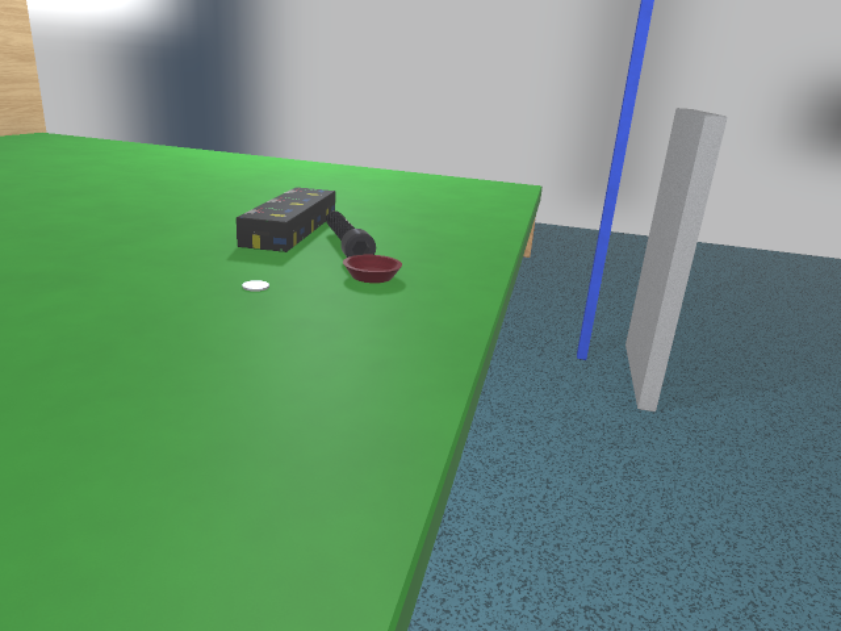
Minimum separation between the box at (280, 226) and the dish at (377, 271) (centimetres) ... 8.0 cm
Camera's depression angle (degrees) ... 22°
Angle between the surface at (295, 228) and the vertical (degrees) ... 1°
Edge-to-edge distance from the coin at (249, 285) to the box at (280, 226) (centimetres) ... 9.5 cm
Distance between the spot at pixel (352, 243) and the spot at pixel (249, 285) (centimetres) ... 11.5 cm
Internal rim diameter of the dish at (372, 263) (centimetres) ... 4.6 cm
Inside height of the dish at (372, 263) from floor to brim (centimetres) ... 1.0 cm
